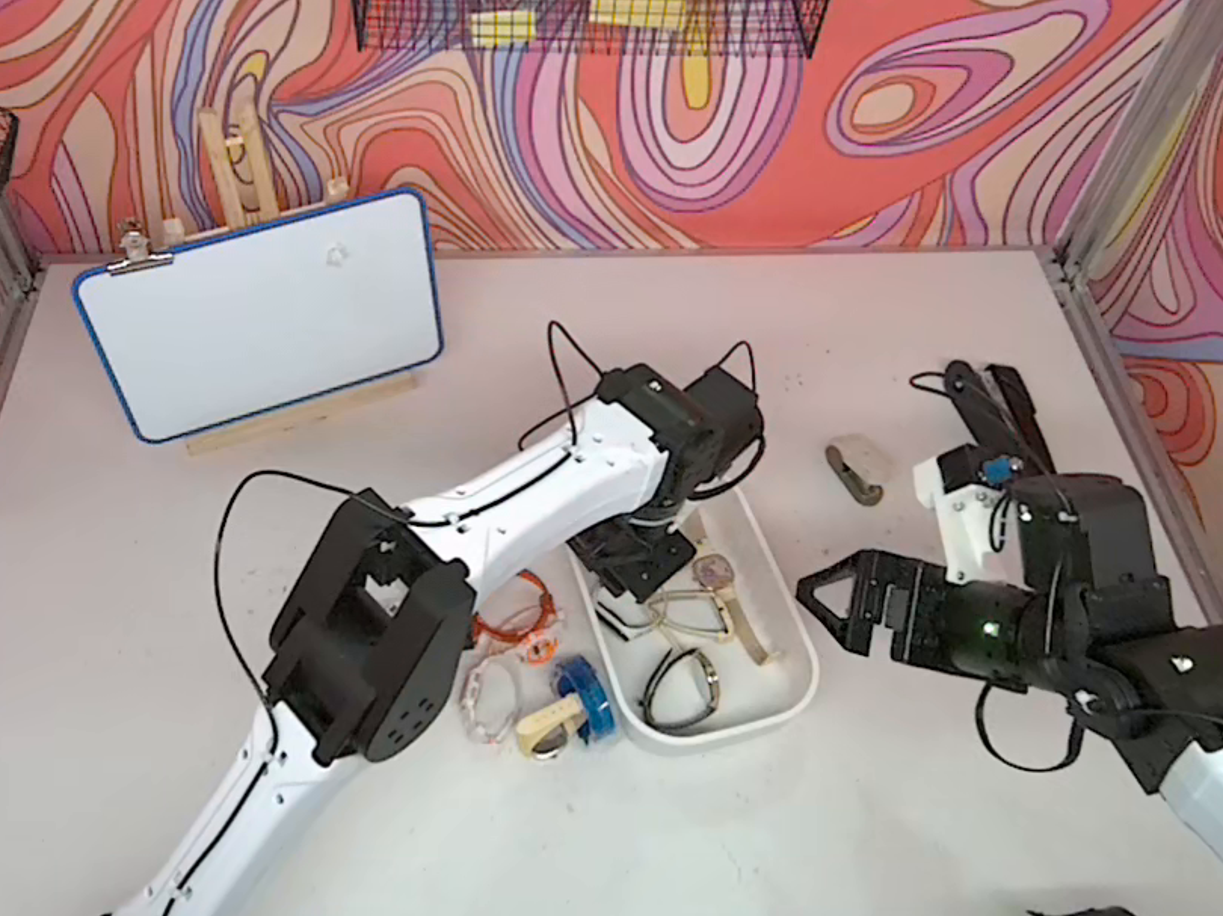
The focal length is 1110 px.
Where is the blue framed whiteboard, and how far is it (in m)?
(246, 320), 0.913 m
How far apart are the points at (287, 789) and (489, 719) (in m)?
0.32
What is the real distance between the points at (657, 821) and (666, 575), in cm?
19.1
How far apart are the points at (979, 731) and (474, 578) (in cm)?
34.1
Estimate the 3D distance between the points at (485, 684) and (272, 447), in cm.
30.8
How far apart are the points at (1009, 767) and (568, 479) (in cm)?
31.8
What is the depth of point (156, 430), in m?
1.02
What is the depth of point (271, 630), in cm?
62.7
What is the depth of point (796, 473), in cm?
104.4
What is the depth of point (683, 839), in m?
0.84
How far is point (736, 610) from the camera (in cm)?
94.3
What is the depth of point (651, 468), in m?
0.69
